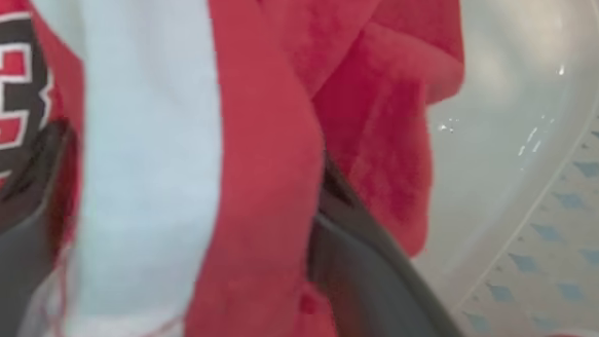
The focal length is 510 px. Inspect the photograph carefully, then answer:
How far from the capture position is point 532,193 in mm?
211

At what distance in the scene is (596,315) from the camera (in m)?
0.177

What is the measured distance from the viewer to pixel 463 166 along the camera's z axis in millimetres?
210

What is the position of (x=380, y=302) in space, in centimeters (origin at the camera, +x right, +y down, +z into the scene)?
(1.1, 1.9, 7.8)

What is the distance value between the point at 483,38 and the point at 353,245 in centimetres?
14.1

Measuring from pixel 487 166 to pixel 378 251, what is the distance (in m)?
0.141

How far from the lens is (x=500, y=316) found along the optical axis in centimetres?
19.5

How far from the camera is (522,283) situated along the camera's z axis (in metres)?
0.198

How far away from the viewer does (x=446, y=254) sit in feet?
0.687

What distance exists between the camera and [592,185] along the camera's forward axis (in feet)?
0.648

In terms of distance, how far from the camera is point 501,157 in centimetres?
21.3

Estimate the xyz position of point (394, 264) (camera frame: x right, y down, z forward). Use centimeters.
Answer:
(1.3, 1.4, 8.2)

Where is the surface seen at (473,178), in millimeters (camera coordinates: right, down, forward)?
(63, 3, 212)

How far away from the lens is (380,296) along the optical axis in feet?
0.259
